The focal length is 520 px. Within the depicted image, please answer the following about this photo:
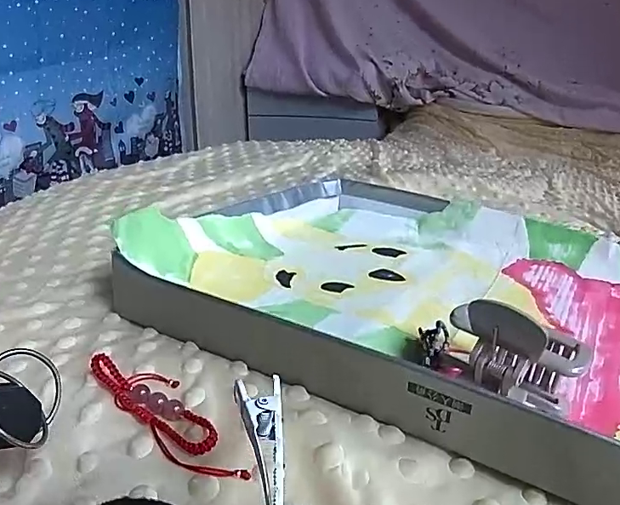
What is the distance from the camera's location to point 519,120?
120.8 cm

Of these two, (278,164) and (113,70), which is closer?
(278,164)

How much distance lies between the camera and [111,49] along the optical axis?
3.375 feet

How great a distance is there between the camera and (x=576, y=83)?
126.7 centimetres

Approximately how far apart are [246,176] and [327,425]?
390 millimetres

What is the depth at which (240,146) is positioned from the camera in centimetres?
70.5

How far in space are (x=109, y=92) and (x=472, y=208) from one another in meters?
0.901

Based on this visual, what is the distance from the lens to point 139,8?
1.076 metres

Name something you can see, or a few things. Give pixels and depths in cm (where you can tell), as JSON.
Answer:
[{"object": "metal key ring", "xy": [17, 399]}, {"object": "tray", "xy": [429, 404], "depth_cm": 16.9}, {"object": "silver hair clip", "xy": [261, 442]}, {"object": "red cord bracelet", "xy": [167, 414]}]

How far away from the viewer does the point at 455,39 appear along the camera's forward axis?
1.371m

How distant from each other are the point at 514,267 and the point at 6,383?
322 mm

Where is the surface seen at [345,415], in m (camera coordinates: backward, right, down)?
(-0.186, 0.014, 0.059)

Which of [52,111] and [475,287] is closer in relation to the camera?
[475,287]

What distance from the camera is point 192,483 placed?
15.5 cm

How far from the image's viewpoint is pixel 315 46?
1.441 metres

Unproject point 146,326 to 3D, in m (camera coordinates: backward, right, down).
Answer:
(-0.250, -0.081, 0.035)

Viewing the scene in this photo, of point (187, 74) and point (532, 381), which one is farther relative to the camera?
point (187, 74)

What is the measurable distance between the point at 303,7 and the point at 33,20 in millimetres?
857
